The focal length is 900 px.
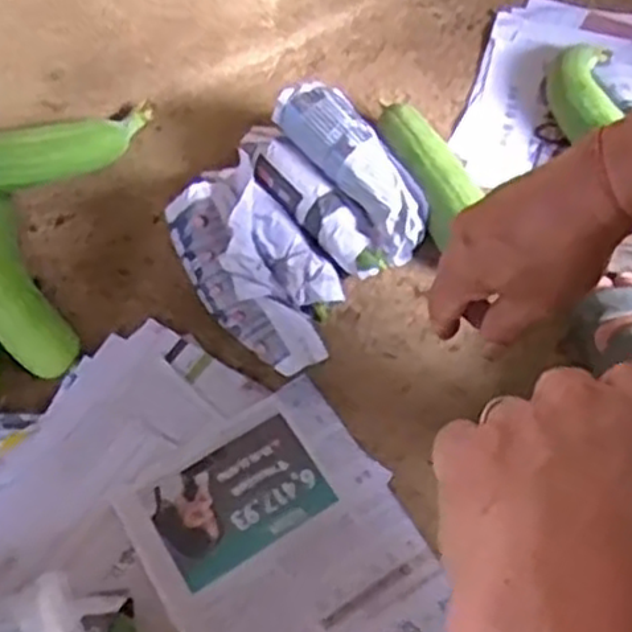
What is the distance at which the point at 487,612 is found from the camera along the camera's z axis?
0.763 ft

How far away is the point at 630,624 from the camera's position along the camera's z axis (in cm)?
22.5

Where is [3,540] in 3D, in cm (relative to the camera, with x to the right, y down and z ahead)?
(-25.9, 18.5, 76.4)

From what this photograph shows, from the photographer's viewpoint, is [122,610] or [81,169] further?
[81,169]

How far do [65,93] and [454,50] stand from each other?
425 millimetres

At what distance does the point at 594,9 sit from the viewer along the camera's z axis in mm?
1002

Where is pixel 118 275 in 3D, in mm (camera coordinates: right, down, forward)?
(-193, -40, 885)

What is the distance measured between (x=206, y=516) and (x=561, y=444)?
1.776ft

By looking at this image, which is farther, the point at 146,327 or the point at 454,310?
the point at 146,327

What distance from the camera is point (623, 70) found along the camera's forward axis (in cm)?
94.1

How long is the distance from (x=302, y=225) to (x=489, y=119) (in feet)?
0.844

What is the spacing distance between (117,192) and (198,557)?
389mm

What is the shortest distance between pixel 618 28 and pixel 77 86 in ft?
1.965

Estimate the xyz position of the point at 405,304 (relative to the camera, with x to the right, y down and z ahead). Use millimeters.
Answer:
(85, -11, 848)

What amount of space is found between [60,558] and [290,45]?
1.925 feet

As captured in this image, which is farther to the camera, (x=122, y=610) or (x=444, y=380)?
(x=444, y=380)

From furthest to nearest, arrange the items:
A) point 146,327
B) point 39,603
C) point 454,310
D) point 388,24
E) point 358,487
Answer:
point 388,24
point 146,327
point 358,487
point 39,603
point 454,310

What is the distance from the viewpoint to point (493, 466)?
27.7cm

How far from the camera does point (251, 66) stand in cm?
99.6

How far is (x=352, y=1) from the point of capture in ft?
3.323

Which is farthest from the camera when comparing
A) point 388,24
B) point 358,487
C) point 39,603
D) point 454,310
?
point 388,24

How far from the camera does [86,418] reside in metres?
0.808

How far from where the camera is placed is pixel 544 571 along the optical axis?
0.768 ft
